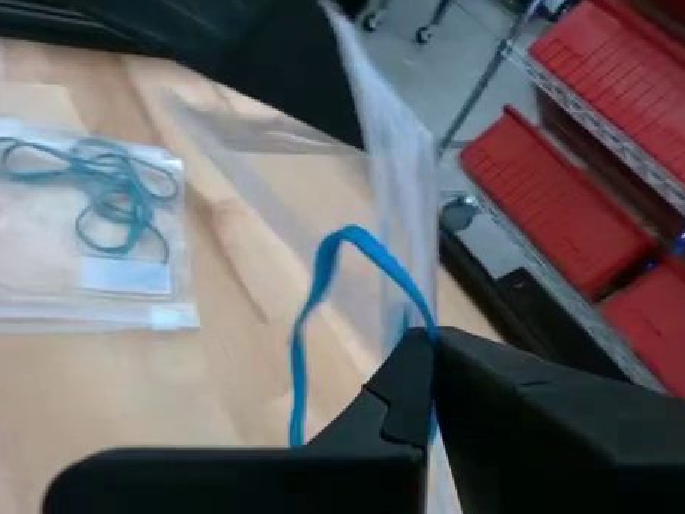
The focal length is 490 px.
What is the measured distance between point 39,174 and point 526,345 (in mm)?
355

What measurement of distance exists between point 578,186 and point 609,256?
20.1 centimetres

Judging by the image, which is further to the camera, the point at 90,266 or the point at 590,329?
the point at 590,329

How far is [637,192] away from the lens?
108.2 centimetres

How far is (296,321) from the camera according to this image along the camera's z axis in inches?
11.76

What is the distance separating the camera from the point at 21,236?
271mm

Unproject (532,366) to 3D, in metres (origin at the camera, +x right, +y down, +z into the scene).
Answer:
(0.029, 0.017, 0.070)

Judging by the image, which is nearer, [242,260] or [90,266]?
[90,266]

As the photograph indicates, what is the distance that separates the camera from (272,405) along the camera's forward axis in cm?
26.1

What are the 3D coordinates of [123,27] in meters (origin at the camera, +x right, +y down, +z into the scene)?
(-0.049, -0.051, 0.112)

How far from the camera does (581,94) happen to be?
1.082 m

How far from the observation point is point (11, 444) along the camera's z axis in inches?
8.02

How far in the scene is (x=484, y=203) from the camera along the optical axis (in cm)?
134.0

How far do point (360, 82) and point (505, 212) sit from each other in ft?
4.138

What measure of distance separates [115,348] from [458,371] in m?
0.215

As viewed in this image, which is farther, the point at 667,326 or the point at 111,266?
the point at 667,326

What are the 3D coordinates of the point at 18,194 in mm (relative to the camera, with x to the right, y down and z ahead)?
(-184, -35, 289)

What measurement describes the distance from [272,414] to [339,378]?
49 millimetres

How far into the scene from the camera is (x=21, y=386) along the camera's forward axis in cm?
22.0

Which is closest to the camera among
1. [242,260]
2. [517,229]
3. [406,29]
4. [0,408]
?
[0,408]

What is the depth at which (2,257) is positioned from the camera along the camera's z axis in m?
0.259

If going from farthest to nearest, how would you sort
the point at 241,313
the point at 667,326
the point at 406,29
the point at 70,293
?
1. the point at 406,29
2. the point at 667,326
3. the point at 241,313
4. the point at 70,293

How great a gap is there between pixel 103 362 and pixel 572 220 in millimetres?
1190
